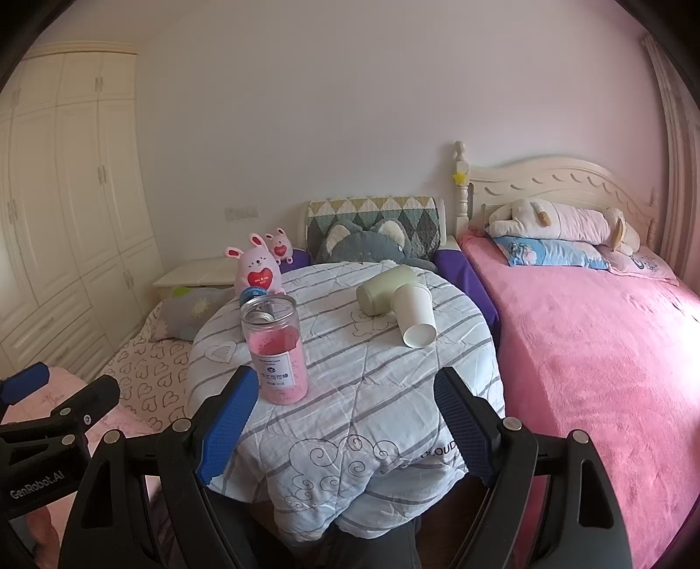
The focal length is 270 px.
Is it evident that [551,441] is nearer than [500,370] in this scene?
Yes

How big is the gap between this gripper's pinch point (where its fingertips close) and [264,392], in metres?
0.272

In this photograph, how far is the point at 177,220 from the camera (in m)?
1.699

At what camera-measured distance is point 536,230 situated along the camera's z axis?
1012 mm

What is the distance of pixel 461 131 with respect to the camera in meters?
1.118

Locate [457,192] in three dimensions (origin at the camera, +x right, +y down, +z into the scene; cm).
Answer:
(59.3, -56.7, 125.2)

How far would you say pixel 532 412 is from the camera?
469 millimetres

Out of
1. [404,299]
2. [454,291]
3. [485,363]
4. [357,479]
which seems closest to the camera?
[357,479]

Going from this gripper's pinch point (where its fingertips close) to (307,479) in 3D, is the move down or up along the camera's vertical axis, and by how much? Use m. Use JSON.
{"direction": "down", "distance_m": 0.180}

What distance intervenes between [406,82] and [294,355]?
1.459 m

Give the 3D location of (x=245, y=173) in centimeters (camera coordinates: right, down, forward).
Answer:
(-61.4, -78.2, 145.7)

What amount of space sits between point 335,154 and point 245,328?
52.15 inches

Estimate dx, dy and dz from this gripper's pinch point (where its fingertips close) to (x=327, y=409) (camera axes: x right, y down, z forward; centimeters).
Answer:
(-2.4, 10.1, 19.2)

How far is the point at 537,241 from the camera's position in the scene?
3.316ft

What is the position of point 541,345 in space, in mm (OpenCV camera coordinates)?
(518, 119, 566)

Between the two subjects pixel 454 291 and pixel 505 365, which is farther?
pixel 505 365

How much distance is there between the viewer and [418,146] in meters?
1.216

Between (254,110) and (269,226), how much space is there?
74.9cm

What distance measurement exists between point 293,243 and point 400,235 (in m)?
0.630

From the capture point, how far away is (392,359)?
391 mm

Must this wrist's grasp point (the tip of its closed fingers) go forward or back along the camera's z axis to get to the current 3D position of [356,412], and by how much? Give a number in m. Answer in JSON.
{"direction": "forward", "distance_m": 0.184}

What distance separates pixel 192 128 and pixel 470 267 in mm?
1883

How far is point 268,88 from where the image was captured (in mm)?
1171

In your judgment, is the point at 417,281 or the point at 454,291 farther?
the point at 454,291

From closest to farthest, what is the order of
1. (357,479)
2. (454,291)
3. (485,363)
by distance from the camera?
(357,479)
(485,363)
(454,291)

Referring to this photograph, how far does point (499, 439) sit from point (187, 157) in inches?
81.31

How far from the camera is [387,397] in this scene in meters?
0.327
